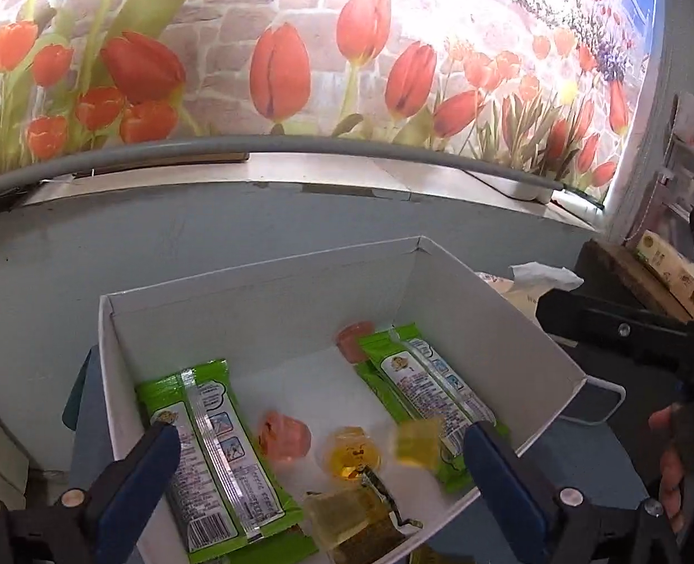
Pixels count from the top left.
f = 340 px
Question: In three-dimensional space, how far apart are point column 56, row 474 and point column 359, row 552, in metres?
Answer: ~0.840 metres

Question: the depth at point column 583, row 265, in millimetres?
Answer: ~638 millimetres

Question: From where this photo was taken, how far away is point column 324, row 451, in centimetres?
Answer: ~23.6 centimetres

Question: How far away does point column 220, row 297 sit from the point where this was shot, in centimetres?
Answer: ~23.4 centimetres

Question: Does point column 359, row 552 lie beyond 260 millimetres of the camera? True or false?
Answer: false

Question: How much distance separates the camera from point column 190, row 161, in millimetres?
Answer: ~373 millimetres

